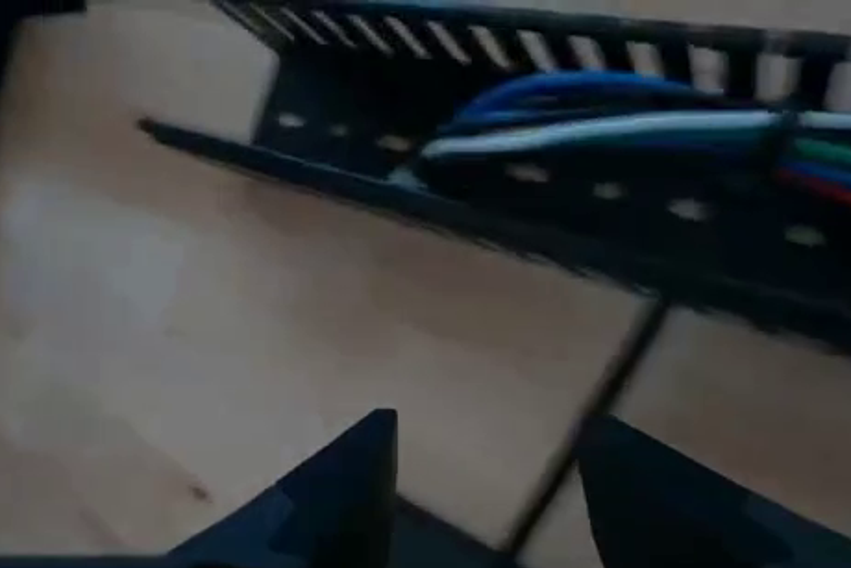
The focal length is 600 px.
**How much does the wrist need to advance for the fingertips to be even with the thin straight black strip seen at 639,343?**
The thin straight black strip seen at 639,343 is 52 millimeters ahead.

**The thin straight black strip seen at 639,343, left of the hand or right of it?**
Looks like right.

